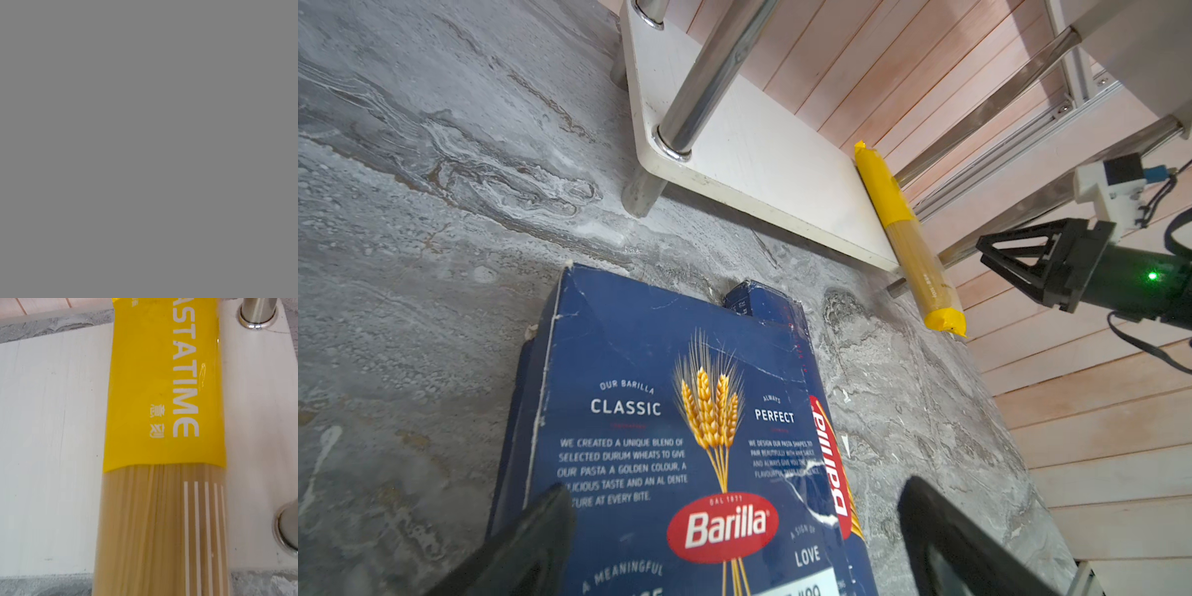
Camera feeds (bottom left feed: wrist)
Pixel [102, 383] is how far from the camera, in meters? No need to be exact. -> 0.24 m.
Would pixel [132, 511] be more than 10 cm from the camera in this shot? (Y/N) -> Y.
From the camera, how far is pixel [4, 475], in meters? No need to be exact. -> 0.22 m.
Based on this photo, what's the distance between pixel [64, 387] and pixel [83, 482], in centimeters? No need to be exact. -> 8 cm.
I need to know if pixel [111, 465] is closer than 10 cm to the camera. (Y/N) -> N.
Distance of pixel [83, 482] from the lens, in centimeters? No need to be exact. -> 21 cm.
